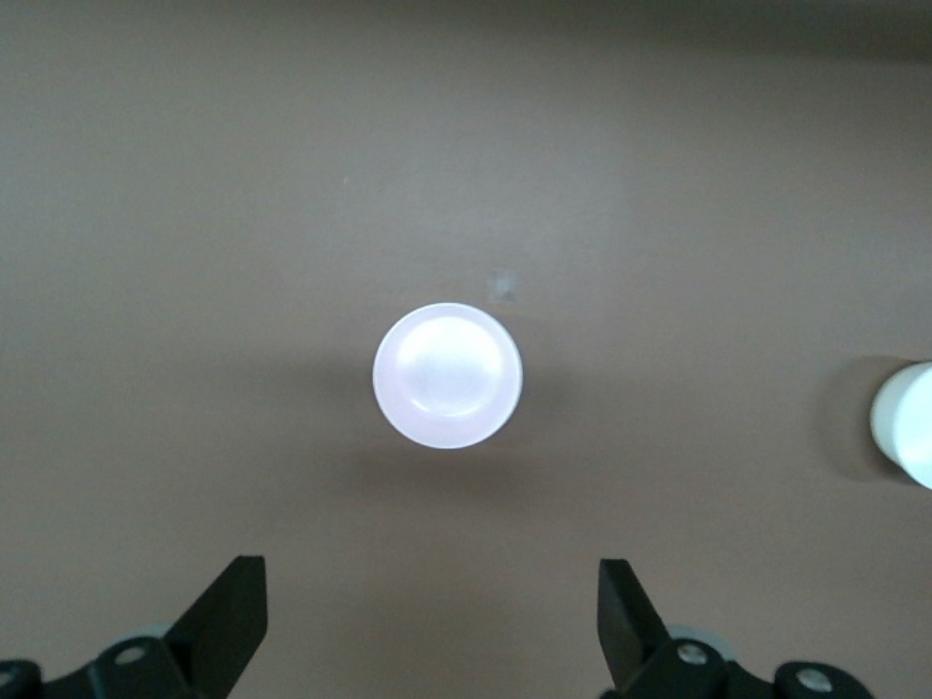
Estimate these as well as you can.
Question: Are you pointing at the pink bowl near (444,377) closely enough that the miss is under 3.2cm? (Y/N)
Answer: Y.

Question: How far forward along the gripper's pointing direction does the pink bowl near (444,377) sit relative to the gripper's fingertips, in centimeters? Leave out the unit.
Answer: 34.1

